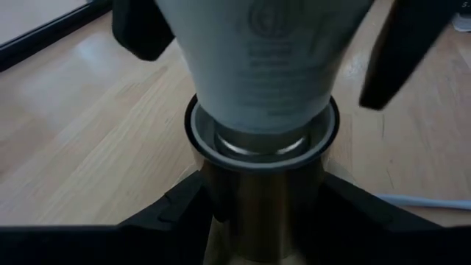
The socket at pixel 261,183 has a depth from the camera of 6.4 centimetres.
